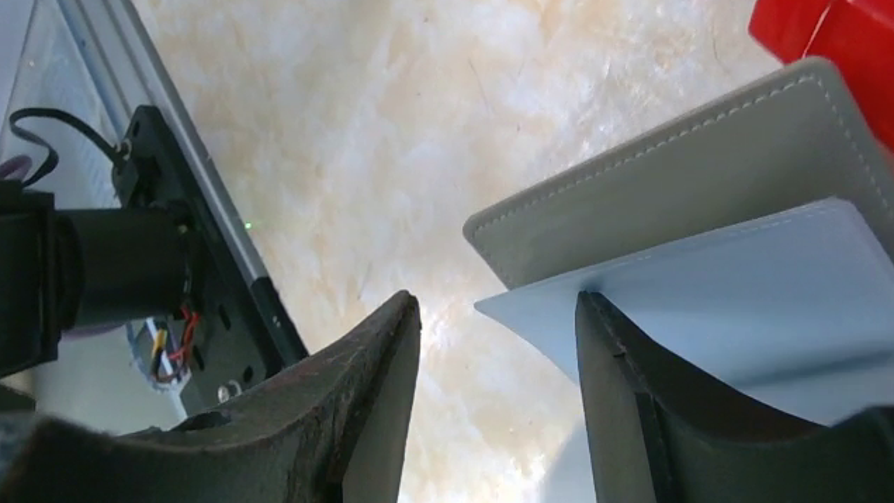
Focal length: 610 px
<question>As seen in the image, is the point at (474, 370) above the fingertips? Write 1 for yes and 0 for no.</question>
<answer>0</answer>
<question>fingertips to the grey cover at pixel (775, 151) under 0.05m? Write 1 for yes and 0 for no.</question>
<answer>0</answer>
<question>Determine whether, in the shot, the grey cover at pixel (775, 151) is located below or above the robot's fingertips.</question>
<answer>above</answer>
